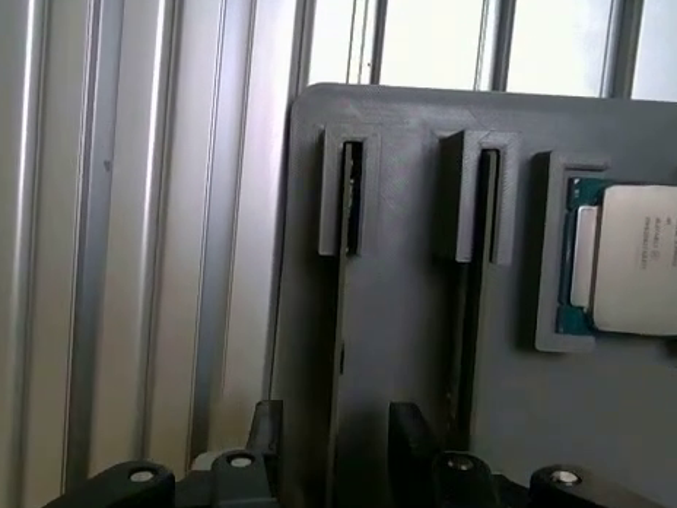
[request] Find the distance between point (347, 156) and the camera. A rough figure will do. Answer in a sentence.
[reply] The range from the camera to point (347, 156) is 15 centimetres.
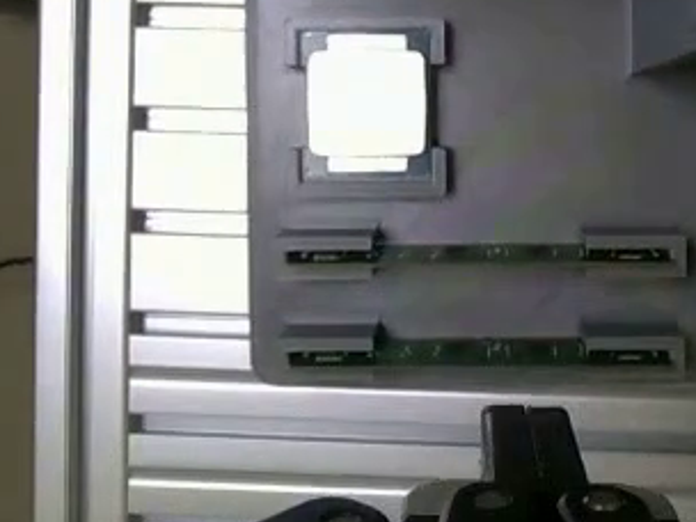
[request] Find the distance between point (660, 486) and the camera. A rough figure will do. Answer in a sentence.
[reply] The range from the camera to point (660, 486) is 34 centimetres.
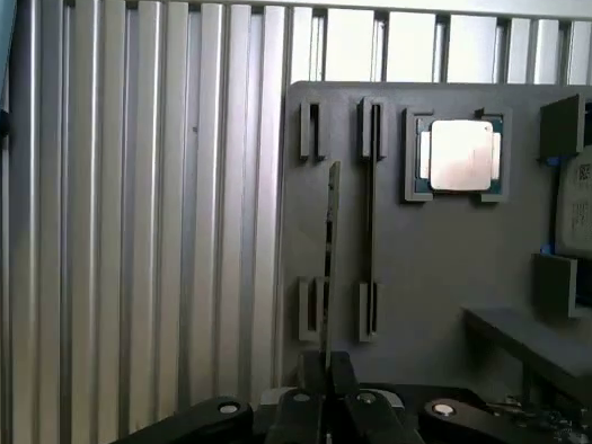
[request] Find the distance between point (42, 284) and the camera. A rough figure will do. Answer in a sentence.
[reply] The range from the camera to point (42, 284) is 29 centimetres.
